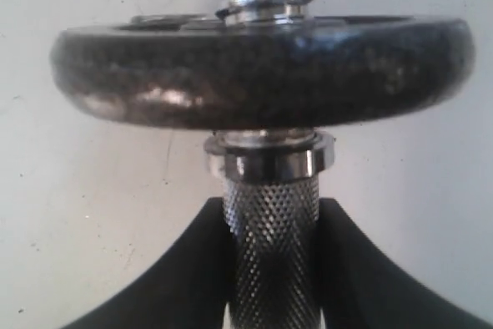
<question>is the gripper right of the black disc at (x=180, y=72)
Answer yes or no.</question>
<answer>Yes.</answer>
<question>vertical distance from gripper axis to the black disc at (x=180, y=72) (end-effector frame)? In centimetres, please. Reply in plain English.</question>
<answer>Shift 5.8 centimeters up to line up.</answer>
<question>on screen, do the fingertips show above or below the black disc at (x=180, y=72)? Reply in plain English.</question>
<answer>The fingertips appear below the black disc at (x=180, y=72) in the image.</answer>
